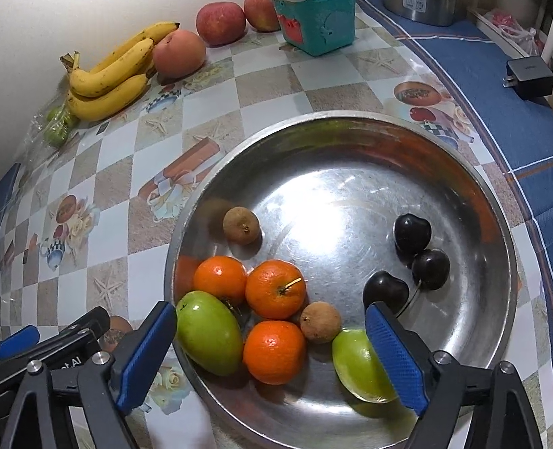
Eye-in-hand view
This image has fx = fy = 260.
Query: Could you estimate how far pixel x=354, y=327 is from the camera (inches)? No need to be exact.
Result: ~6 inches
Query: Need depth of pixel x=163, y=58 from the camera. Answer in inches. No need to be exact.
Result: ~10 inches
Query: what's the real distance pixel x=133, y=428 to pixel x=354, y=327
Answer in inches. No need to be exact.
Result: ~8 inches
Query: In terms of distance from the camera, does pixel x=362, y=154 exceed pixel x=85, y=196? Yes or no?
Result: no
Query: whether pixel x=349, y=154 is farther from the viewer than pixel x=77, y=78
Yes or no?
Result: no
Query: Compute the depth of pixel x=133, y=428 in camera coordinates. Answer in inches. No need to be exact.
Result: ~6 inches
